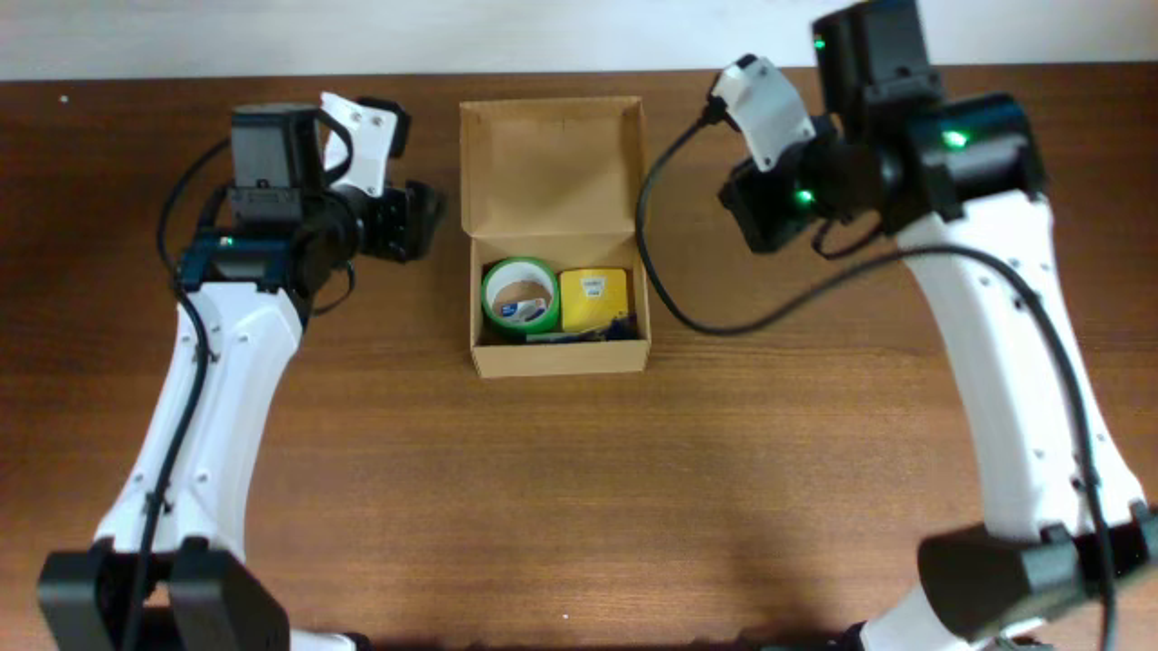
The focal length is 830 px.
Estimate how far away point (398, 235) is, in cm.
69.7
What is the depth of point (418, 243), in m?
0.716
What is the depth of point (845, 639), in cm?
72.4
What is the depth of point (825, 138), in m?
0.574
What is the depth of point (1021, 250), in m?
0.438
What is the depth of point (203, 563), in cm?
41.1
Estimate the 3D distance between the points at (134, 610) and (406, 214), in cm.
35.2
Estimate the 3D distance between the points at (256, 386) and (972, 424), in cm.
41.8
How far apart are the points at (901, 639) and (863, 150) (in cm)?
37.7
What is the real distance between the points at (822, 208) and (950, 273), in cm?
14.8
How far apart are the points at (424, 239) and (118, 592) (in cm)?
36.9
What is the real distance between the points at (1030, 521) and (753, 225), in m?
0.277
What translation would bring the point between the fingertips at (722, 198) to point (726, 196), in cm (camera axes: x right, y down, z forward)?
0.0, 0.1, -1.5
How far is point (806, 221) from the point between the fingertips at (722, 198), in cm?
10.3
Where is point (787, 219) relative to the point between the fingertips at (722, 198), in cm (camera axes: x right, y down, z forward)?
3.3, 3.1, -9.3
